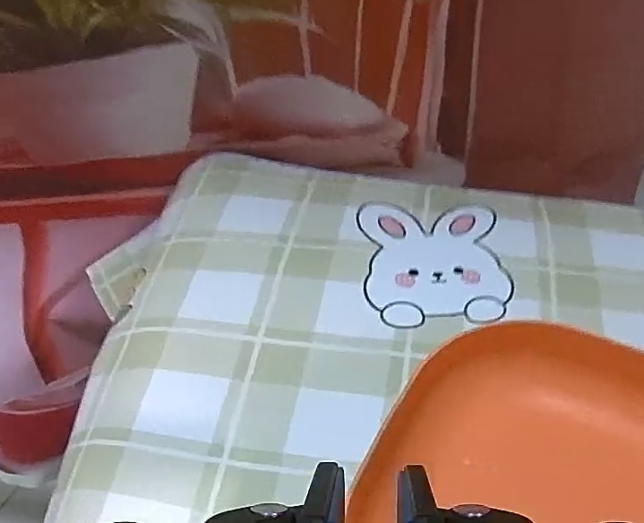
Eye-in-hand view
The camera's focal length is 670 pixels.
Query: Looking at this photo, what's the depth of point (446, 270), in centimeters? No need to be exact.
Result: 33
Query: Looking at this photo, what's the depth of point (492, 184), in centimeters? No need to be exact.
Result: 42
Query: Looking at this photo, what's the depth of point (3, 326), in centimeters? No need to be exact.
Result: 48
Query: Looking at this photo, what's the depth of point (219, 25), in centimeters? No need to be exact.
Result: 34
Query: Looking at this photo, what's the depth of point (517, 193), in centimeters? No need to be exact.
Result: 42
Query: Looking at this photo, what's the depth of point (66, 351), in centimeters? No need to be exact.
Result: 49
